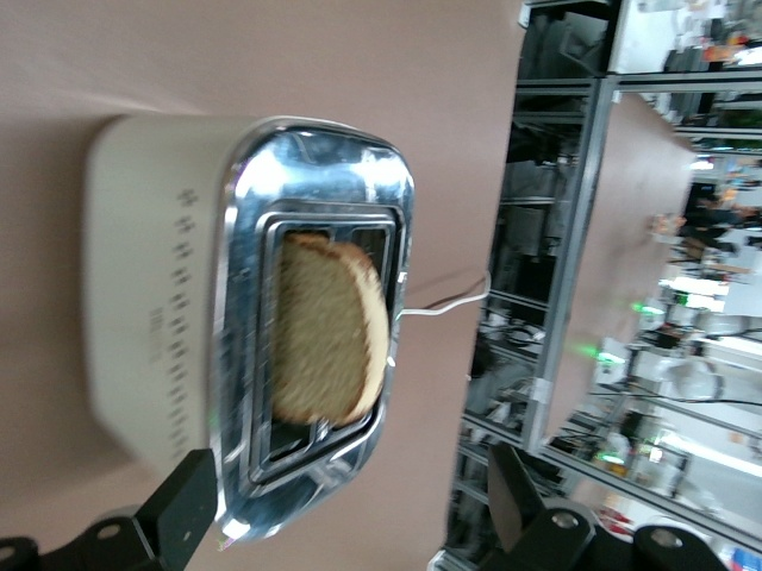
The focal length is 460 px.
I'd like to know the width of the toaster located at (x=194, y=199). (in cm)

21.8cm.

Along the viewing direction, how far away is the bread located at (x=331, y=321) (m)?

0.243m.

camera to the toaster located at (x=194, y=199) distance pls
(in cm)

21.9cm.

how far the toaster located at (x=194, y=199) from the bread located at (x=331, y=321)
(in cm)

9.0cm.

